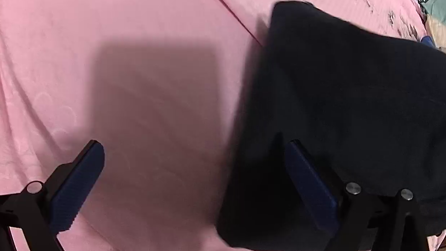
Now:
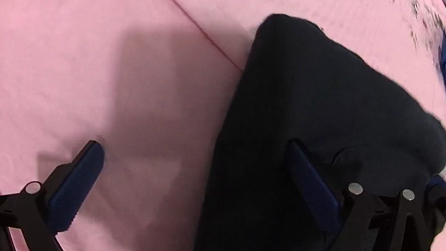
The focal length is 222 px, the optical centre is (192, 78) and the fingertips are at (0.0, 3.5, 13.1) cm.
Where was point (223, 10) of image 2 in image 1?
[251, 6]
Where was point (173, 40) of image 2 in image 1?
[218, 26]
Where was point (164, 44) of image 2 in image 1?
[212, 29]
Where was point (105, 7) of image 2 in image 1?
out of view
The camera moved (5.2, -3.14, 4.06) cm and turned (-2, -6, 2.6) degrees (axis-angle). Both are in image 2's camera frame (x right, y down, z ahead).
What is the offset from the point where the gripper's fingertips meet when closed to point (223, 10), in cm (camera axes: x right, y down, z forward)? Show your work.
In image 1: (251, 6)
Lens distortion: small
Without the rotation = (251, 6) rotated by (2, 6, -2.6) degrees = (274, -9)
Disparity in x = 274 - 223 = 51 px
Pixels from centre = 274 - 192 = 82 px
Depth = (focal length * move right - pixels from centre * move ahead) / disparity = (222 * 5.2 - 82 * 4.06) / 51 = (1154.4 - 332.92) / 51 = 821.48 / 51 = 16.1 cm
Right of the camera ≈ 2.3 cm
Down from the camera ≈ -5.1 cm
Offset = (right, down, depth) - fingertips = (2.3, -5.1, 16.1) - (0.0, 3.5, 13.1) = (2.3, -8.6, 3.0) cm
Between the fingers? no
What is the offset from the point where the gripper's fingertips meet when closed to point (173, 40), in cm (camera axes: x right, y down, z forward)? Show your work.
In image 1: (218, 26)
Lens distortion: small
Without the rotation = (218, 26) rotated by (2, 6, -2.6) degrees = (240, 15)
Disparity in x = 240 - 173 = 67 px
Pixels from centre = 240 - 192 = 48 px
Depth = (focal length * move right - pixels from centre * move ahead) / disparity = (222 * 5.2 - 48 * 4.06) / 67 = (1154.4 - 194.88) / 67 = 959.52 / 67 = 14.3 cm
Right of the camera = (x - centre x) * depth / focal length = (173 - 192) * 14.3 / 222 = -1.2 cm
Down from the camera = (y - centre y) * depth / focal length = (40 - 78) * 14.3 / 222 = -2.4 cm
Offset = (right, down, depth) - fingertips = (-1.2, -2.4, 14.3) - (0.0, 3.5, 13.1) = (-1.2, -5.9, 1.2) cm
Between the fingers? no
